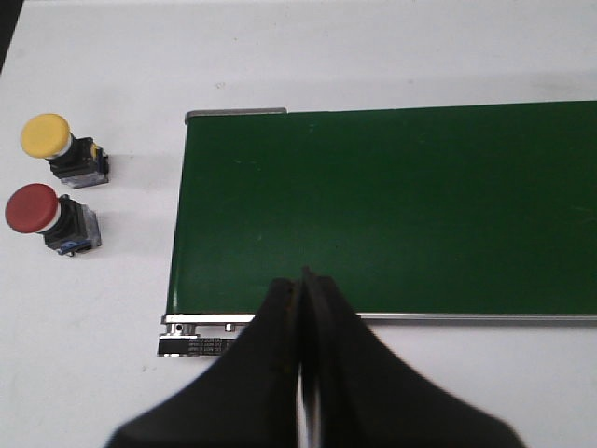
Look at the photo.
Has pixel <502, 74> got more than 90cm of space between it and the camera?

no

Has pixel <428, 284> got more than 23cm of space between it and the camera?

yes

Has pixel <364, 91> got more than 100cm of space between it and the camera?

no

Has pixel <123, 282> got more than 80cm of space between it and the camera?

no

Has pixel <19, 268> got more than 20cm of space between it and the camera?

yes

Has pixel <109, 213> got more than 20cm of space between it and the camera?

yes

